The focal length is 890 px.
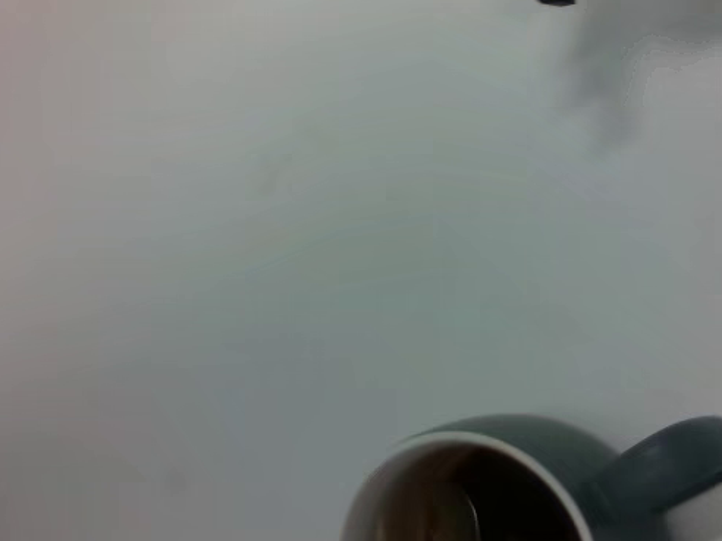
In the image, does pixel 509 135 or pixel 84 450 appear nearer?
pixel 509 135

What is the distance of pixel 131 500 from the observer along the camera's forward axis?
0.413 meters

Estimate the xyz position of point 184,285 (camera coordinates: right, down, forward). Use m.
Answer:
(-0.083, 0.007, 0.419)

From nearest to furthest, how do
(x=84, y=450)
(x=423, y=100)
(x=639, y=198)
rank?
(x=639, y=198)
(x=423, y=100)
(x=84, y=450)

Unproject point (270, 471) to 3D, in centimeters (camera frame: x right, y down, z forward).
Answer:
(-3.9, 8.6, 38.1)

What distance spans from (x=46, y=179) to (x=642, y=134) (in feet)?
1.006

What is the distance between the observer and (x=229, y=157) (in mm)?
419

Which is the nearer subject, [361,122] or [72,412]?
[361,122]

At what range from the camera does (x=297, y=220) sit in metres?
0.395

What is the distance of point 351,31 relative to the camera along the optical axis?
0.399m

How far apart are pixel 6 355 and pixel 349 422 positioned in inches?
8.20

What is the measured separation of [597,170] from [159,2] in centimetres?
24.9

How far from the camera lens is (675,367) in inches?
12.25

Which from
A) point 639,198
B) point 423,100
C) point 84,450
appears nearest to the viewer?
point 639,198

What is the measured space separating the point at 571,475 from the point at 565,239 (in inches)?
4.28

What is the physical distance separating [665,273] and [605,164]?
0.152ft

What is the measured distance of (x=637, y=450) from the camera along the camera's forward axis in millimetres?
247

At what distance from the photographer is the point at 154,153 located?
442 mm

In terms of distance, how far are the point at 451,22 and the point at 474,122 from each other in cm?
4.7

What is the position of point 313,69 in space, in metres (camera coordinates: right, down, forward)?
(-0.022, -0.091, 0.406)

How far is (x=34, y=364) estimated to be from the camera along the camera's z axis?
0.456 meters

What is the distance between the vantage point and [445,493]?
0.322m

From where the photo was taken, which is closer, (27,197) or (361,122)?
(361,122)
